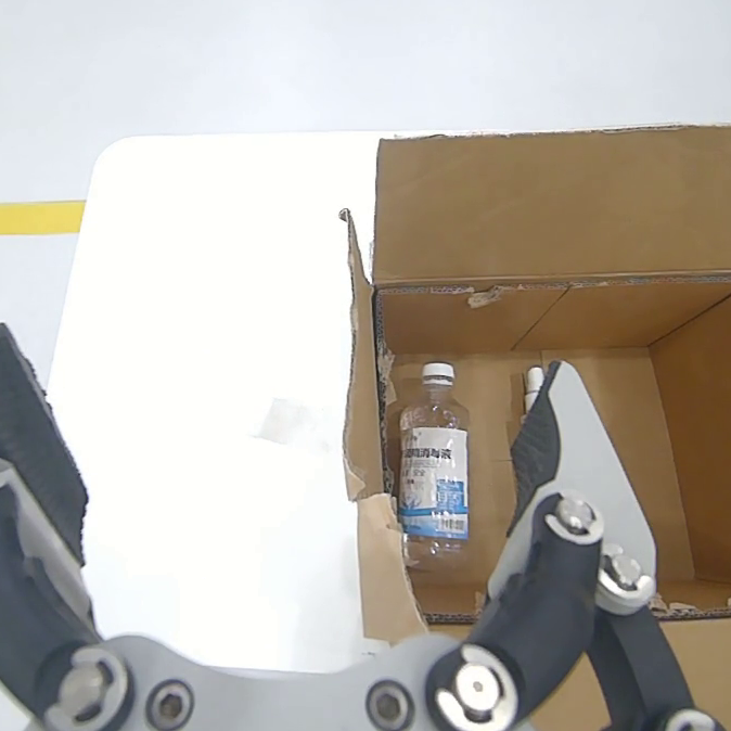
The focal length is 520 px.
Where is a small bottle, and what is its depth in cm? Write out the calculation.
Position in the image: (433, 509)
Opposite edges: (433, 572), (435, 362)
Apparent size = √((435 − 433)² + (572 − 362)²) = 210 px
True size ≈ 18.2 cm
Depth = focal length × true size / apparent size = 520 × 18.2 / 210 = 45.1 cm
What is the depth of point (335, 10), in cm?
152.9
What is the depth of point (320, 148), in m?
0.637
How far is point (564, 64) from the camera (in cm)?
140.2
